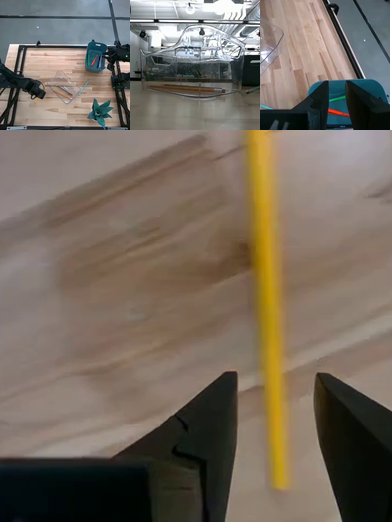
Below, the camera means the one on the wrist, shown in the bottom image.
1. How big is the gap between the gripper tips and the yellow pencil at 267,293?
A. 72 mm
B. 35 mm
B
